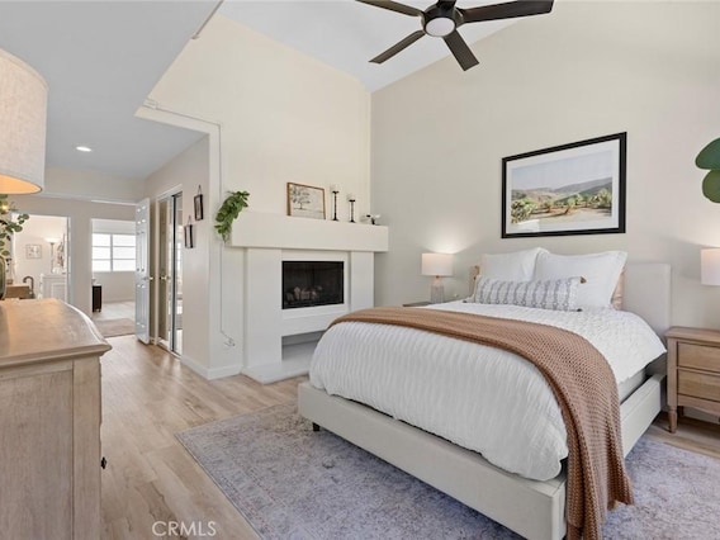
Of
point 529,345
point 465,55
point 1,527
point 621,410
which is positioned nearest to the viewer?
point 1,527

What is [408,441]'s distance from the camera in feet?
5.82

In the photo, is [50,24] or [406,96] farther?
[406,96]

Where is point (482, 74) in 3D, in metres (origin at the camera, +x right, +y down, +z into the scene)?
(1.30, -2.08, 3.96)

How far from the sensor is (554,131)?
343 cm

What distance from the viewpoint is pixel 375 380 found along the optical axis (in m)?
1.99

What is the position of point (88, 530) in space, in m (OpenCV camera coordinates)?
(-0.74, 0.71, 1.06)

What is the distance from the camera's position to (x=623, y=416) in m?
1.88

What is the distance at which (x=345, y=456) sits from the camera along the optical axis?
7.12 ft

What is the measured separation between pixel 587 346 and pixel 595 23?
10.0 ft

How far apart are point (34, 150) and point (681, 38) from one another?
3967 millimetres

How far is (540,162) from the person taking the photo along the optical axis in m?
3.51

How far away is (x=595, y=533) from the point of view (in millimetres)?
1289

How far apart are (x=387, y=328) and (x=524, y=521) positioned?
1.04 m

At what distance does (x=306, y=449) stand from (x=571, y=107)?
354 cm

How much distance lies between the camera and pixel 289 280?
4.37 m

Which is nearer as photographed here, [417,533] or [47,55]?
[417,533]

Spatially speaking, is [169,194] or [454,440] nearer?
[454,440]

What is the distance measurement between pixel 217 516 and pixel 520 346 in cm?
152

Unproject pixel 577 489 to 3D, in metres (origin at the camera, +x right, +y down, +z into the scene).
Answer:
(0.78, 0.78, 1.32)

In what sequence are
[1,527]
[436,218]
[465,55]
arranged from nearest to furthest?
[1,527] → [465,55] → [436,218]

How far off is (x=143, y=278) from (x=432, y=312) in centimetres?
441

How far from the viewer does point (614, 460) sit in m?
1.48
